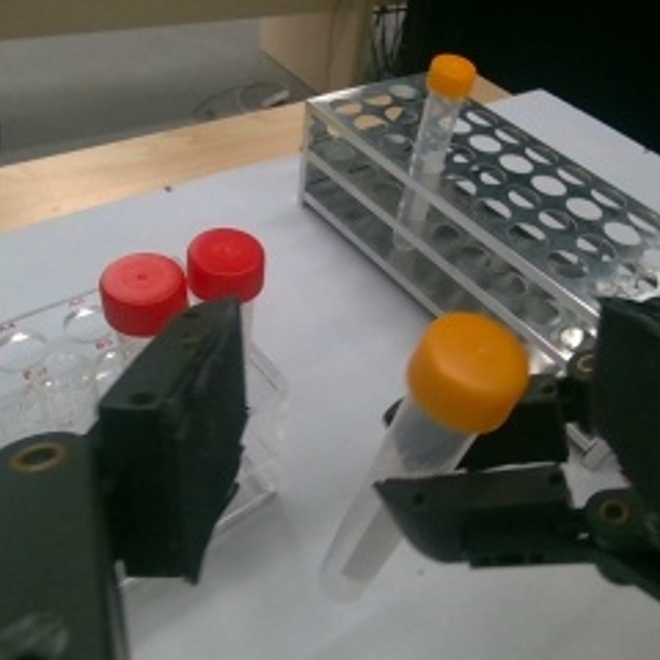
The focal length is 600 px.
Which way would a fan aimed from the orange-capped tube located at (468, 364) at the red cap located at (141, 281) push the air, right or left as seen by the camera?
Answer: left
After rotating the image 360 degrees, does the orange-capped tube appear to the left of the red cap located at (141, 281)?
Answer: no
